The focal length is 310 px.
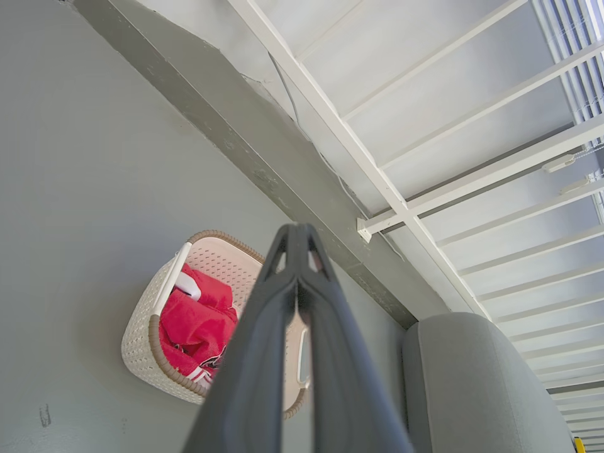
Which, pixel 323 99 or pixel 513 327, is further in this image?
pixel 513 327

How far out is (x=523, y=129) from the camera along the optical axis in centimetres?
105.9

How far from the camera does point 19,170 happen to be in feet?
1.385

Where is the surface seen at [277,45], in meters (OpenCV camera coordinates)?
(-0.060, -0.450, 0.740)

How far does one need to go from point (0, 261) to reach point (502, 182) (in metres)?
1.392

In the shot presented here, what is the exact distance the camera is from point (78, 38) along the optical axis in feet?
1.933

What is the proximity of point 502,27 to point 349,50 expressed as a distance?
1.440ft

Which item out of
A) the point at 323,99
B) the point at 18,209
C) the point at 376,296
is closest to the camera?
the point at 18,209

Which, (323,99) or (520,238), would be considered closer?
(323,99)

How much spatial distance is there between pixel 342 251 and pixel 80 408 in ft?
2.550

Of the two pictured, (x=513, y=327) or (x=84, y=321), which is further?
(x=513, y=327)

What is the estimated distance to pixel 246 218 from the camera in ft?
2.573

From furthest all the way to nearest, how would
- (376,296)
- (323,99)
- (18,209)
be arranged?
(376,296), (323,99), (18,209)

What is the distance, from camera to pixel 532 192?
1.157m

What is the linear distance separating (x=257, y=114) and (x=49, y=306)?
2.313 feet

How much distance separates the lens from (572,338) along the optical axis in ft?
4.599

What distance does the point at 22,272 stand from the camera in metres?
0.382

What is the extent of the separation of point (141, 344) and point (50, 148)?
0.362m

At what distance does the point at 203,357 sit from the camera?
1.460ft

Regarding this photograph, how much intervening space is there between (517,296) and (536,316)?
0.155m

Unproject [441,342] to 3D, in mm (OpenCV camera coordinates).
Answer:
(448, 374, 1011)

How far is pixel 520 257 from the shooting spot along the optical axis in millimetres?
1146

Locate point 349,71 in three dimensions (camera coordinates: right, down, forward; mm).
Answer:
(159, -519, 1012)
